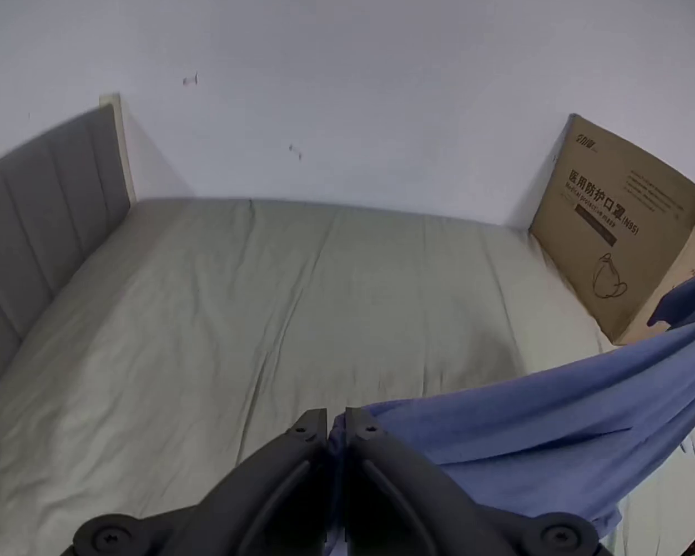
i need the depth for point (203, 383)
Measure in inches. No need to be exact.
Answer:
18 in.
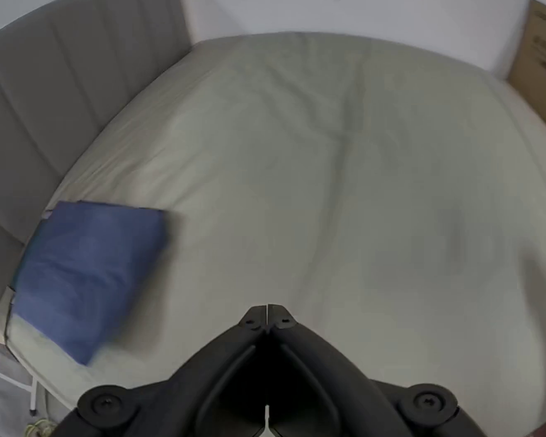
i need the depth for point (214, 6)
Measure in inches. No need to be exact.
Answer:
26 in.
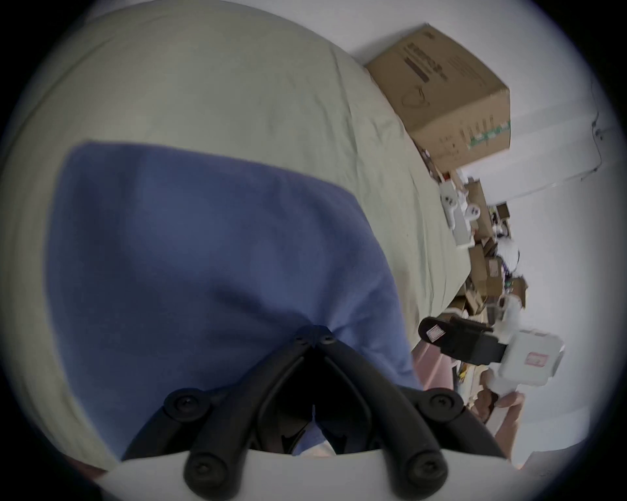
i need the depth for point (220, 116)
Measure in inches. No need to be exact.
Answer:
5 in.
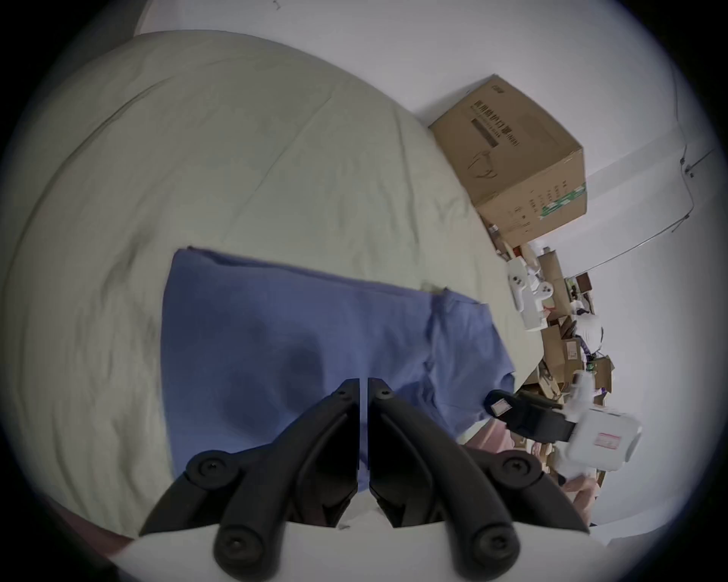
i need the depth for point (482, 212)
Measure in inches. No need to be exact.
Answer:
27 in.
